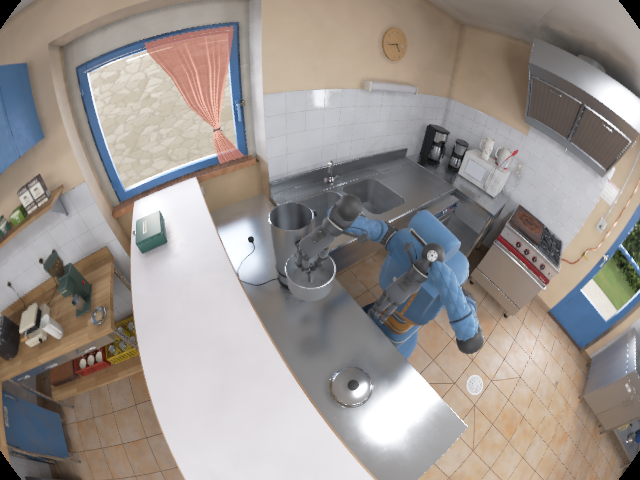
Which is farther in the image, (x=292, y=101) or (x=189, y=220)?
(x=292, y=101)

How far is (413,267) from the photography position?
0.628 meters

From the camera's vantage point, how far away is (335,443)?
1.478 feet

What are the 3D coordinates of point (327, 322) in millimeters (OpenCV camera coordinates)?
(34, 374, 1001)

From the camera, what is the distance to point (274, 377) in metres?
0.584

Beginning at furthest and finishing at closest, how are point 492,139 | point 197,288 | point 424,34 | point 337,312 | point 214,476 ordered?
1. point 492,139
2. point 424,34
3. point 337,312
4. point 197,288
5. point 214,476

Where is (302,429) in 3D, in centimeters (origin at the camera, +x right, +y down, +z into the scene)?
(-4.7, 51.4, 47.8)

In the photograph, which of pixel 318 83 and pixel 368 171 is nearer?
pixel 318 83

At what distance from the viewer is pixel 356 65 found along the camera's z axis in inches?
52.43

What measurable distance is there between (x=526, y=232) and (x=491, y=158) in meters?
0.987

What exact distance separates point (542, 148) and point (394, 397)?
2.595 meters

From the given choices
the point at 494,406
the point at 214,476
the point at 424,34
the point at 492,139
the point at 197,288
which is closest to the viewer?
the point at 214,476

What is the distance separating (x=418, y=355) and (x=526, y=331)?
4.852 feet

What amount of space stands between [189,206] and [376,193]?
1.512 metres

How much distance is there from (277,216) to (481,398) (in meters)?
2.171

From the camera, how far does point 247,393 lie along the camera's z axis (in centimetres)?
54.0

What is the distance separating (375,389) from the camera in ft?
2.570

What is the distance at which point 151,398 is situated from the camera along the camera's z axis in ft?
1.523

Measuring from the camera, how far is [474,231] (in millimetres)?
2516

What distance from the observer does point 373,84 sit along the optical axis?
1437 millimetres

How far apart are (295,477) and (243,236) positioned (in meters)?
1.247

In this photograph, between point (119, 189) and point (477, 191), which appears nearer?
point (119, 189)

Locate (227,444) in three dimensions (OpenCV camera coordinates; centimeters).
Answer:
(-25.3, 56.0, 41.9)
